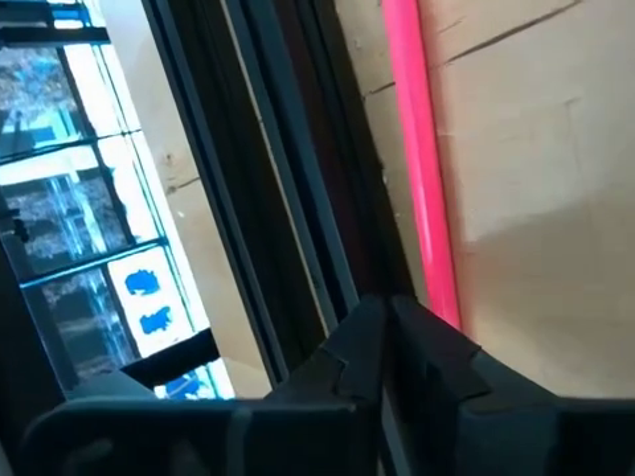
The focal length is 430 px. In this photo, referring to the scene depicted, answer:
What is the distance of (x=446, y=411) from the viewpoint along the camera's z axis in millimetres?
62

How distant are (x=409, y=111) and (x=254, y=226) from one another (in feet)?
0.26

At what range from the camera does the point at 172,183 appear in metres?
0.25

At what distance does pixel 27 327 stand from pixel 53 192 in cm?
189.7

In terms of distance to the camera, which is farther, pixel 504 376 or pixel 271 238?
pixel 271 238

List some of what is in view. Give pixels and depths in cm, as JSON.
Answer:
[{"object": "pink pencil", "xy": [420, 158], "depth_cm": 9.3}]

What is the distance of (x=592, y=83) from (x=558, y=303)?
40mm

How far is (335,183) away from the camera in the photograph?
106 millimetres

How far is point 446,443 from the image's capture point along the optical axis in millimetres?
62

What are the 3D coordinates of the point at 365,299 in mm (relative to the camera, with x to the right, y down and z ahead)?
(11, 14, 99)

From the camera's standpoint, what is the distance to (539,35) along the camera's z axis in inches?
2.72

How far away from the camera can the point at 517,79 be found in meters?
0.07

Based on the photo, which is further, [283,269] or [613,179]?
[283,269]

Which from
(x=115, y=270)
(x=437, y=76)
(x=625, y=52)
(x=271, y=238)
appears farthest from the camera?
(x=115, y=270)

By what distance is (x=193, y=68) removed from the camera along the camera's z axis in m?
0.15

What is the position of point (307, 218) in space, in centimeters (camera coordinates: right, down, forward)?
(-0.2, -0.5, 11.5)

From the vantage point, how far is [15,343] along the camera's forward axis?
39.2 centimetres

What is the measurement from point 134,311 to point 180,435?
2147 mm
